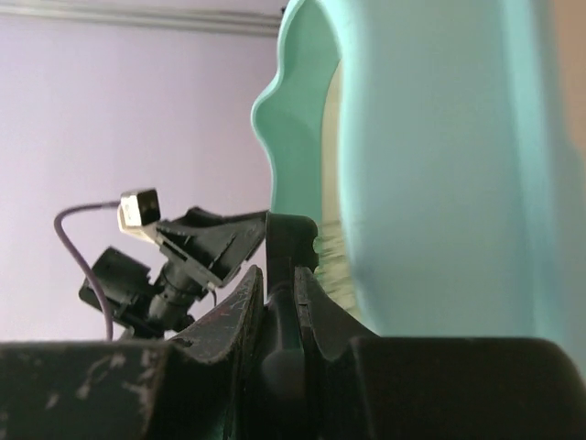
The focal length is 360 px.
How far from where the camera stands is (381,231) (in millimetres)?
137

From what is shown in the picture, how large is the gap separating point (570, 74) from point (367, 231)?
0.093 metres

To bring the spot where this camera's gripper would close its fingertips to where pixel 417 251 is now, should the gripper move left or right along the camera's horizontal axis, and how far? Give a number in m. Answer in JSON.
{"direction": "right", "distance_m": 0.051}

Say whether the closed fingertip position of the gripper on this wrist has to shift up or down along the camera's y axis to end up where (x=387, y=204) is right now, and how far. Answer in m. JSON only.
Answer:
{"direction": "up", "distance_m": 0.027}

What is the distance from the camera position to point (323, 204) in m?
0.442

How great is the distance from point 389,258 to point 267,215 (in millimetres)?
74

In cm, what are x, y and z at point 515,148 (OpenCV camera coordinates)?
(8.4, -2.8, 13.5)

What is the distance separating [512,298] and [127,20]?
905 millimetres

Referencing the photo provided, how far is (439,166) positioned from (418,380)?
119 millimetres

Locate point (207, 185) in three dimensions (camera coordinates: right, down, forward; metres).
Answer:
(-0.194, -0.085, 0.813)

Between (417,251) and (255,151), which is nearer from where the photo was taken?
(417,251)

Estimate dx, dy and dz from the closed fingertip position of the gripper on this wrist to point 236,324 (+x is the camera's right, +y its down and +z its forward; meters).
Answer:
(-0.010, 0.004, -0.064)

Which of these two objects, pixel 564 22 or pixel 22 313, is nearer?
pixel 564 22

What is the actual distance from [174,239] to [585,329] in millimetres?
366

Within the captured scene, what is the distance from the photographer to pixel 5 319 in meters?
0.737

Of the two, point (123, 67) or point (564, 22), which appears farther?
point (123, 67)

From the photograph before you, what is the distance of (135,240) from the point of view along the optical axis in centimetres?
78.7

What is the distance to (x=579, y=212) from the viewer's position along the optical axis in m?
0.125

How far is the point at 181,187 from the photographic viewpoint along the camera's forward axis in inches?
31.63

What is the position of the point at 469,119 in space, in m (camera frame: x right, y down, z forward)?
(0.068, -0.040, 0.138)

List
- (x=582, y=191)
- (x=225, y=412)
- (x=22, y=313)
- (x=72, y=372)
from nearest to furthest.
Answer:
(x=72, y=372) < (x=225, y=412) < (x=582, y=191) < (x=22, y=313)

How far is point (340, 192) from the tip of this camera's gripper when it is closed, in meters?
0.040

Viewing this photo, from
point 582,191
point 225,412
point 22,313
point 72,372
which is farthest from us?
point 22,313

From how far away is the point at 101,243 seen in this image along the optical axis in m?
0.775

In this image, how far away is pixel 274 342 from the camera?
0.089 m

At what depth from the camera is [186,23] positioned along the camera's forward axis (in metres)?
0.793

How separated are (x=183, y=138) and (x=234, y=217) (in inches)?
18.18
